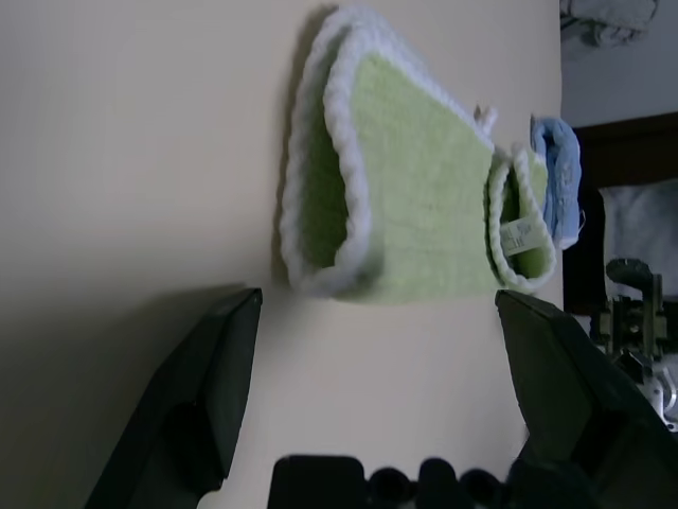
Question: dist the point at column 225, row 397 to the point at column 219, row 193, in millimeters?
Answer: 74 millimeters.

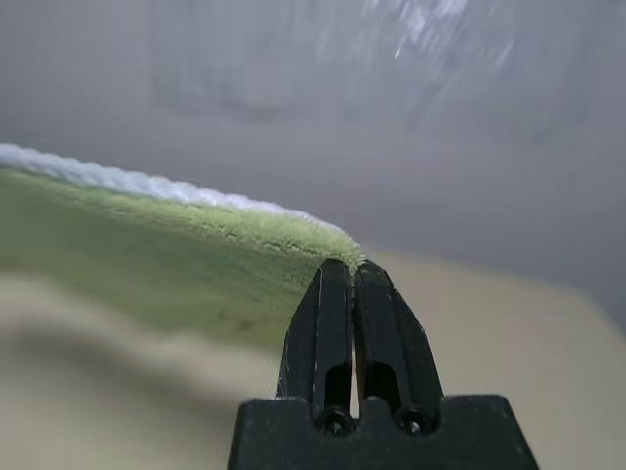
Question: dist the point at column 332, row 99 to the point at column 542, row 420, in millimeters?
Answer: 776 millimeters.

